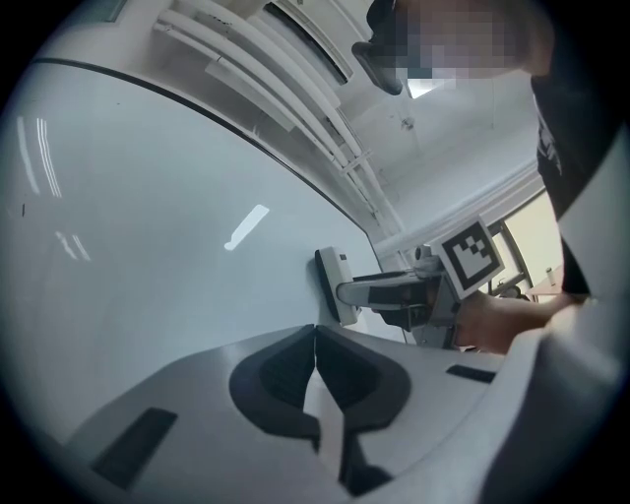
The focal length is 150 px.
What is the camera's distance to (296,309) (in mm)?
171

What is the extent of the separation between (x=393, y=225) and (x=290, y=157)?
61.61 inches

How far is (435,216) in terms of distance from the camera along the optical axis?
146.4cm

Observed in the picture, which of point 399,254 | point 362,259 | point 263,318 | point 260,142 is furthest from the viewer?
point 399,254

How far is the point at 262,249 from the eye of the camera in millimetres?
169

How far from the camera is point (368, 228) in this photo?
2339 mm

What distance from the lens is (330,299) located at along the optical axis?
7.93 inches

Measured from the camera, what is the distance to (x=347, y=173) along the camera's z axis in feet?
5.151

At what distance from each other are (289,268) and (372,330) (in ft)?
0.878

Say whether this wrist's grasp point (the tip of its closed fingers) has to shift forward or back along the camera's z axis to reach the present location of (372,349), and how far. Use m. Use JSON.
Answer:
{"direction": "back", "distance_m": 0.048}

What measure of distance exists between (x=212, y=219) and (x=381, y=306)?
0.666ft

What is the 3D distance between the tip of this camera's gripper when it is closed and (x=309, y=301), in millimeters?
86

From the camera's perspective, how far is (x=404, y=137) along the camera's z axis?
1741 millimetres

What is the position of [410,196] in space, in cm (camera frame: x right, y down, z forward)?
(149.7, -87.6, 201.3)

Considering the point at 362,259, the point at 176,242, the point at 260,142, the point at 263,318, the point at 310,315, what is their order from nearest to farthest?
the point at 176,242 < the point at 263,318 < the point at 310,315 < the point at 362,259 < the point at 260,142

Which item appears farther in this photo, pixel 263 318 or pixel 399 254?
pixel 399 254

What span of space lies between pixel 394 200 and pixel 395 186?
0.276m

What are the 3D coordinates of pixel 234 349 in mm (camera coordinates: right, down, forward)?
(-41, 50, 62)

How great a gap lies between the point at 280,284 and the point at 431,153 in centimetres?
324.3

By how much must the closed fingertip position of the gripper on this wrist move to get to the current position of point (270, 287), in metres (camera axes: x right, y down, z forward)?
(-0.057, -0.015, 0.045)

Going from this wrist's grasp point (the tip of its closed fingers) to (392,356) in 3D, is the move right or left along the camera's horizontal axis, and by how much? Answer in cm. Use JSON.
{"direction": "right", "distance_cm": 2.7}

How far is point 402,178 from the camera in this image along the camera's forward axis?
2155 millimetres

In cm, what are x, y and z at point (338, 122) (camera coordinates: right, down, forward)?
(19.8, -113.0, 104.3)

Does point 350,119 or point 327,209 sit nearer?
point 327,209

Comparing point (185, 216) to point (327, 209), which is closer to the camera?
point (185, 216)

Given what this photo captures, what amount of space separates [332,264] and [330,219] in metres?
0.225

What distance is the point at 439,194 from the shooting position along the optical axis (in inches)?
68.67
